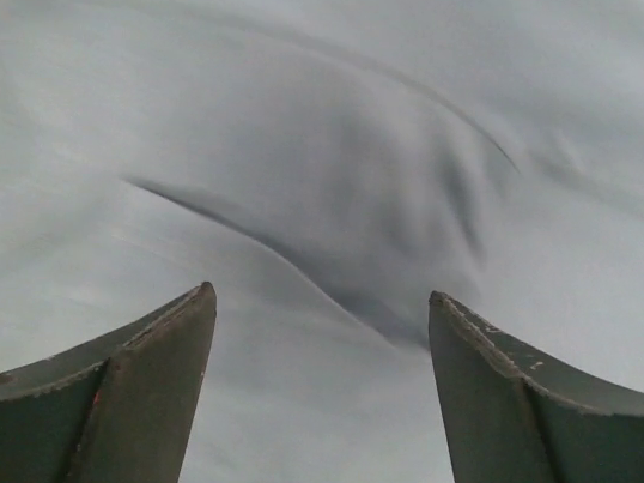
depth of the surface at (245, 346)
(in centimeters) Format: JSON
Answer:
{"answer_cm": 23.6}
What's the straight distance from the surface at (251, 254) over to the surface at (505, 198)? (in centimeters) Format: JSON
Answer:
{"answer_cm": 13.0}
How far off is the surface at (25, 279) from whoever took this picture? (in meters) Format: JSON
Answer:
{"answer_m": 0.208}
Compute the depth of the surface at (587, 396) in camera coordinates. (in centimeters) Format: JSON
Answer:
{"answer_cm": 6.9}
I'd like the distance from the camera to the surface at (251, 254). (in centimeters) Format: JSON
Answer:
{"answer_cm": 22.2}
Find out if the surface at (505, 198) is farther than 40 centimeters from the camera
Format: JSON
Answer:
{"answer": false}
